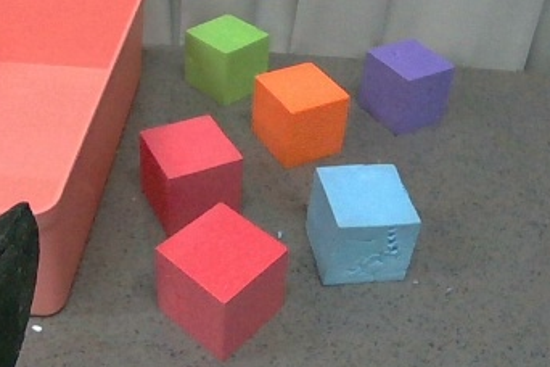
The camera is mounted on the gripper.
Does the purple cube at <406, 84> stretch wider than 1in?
yes
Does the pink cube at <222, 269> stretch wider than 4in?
no
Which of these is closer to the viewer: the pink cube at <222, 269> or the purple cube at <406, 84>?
the pink cube
